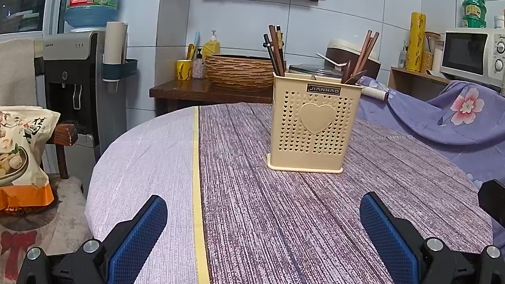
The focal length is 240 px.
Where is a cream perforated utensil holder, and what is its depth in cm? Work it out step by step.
Position in the image: (313, 109)
Edge pixels: (272, 120), (352, 127)
Apparent span = √((352 − 272)² + (127 − 120)²) = 80 px
Real span ≈ 13.2 cm
Depth = focal length × real span ÷ apparent span = 240 × 13.2 ÷ 80 = 39.6 cm
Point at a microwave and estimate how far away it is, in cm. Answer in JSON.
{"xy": [463, 47], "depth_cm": 79.3}
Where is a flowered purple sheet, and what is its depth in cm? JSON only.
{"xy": [470, 136], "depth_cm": 60.3}
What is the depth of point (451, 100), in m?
0.761
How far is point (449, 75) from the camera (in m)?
0.927
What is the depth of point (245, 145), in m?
0.483
